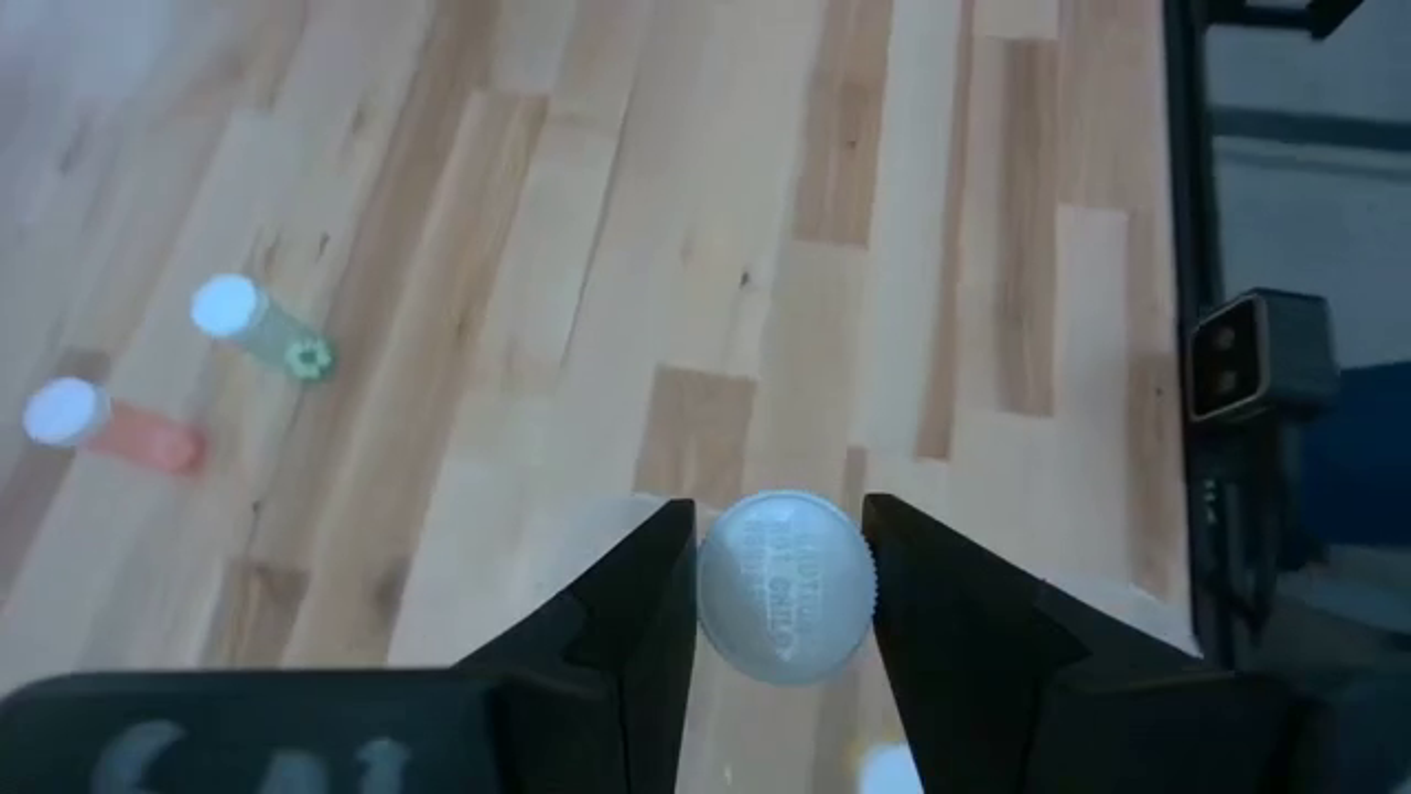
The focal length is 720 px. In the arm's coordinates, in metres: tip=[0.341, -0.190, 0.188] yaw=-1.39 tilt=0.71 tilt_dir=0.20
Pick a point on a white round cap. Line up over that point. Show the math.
White round cap: at (785, 585)
Where the gripper would land: (777, 529)
Offset right in the image: about 0.000 m
Offset up in the image: about -0.009 m
Image right, in the arm's axes = (cos(yaw), sin(yaw)) = (cos(-1.39), sin(-1.39)) = (0.180, -0.984)
Image up, in the arm's axes = (-sin(yaw), cos(yaw)) = (0.984, 0.180)
Move = offset right * image right + offset up * image up = 0.000 * (0.180, -0.984) + (-0.009) * (0.984, 0.180) = (-0.009, -0.002) m
New position = tip + move = (0.341, -0.190) + (-0.009, -0.002) = (0.332, -0.192) m
Length of the move = sqrt((-0.009)^2 + (-0.002)^2) = 0.009 m
Lined up before the move (within 0.02 m)? 0.009 < 0.02, so yes
